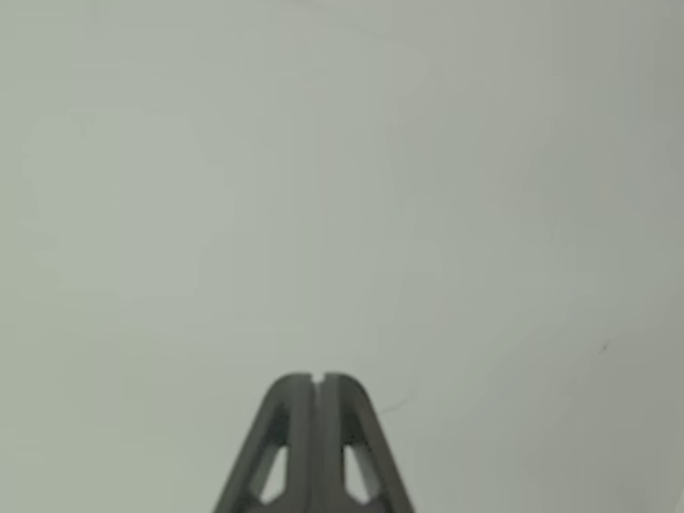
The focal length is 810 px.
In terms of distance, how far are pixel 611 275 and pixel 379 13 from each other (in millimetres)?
278

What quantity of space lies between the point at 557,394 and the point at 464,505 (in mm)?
145

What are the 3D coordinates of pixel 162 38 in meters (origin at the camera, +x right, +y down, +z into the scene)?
(-0.120, -0.143, 0.542)

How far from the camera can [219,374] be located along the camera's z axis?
2.158 feet

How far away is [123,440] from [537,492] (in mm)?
389

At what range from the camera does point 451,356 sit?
2.197ft

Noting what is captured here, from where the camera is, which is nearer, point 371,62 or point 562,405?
point 371,62

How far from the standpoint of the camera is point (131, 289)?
61.8 centimetres

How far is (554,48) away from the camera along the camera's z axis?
1.864ft

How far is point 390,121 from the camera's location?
0.58 meters

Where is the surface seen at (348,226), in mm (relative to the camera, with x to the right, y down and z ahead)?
(3, -22, 612)

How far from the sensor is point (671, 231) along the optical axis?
637mm

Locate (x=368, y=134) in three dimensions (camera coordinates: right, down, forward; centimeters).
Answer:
(1.6, -8.6, 58.3)

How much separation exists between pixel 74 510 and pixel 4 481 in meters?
0.07

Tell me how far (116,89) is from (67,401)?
268mm

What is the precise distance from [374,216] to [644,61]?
0.22 m

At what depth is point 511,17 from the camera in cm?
55.7

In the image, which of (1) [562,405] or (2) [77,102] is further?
(1) [562,405]

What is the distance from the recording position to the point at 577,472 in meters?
0.74

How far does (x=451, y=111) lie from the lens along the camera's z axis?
22.86 inches
